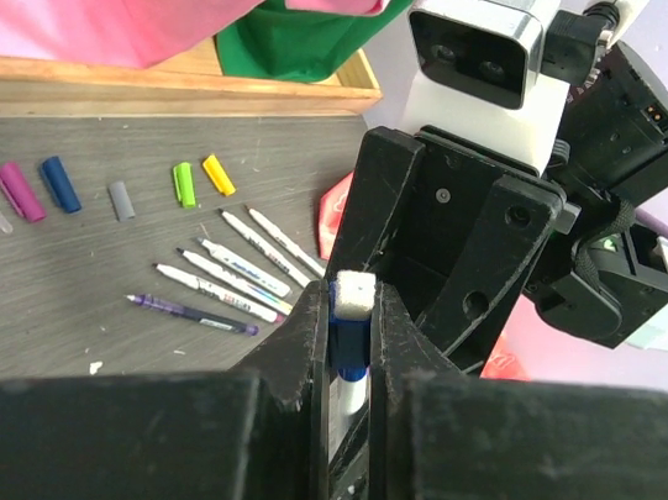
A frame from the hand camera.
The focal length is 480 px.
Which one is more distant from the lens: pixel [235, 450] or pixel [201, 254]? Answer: Pixel [201, 254] is the farther one.
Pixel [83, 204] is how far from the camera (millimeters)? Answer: About 366mm.
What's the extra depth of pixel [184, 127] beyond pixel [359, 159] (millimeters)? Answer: Pixel [184, 127] is 287mm farther back.
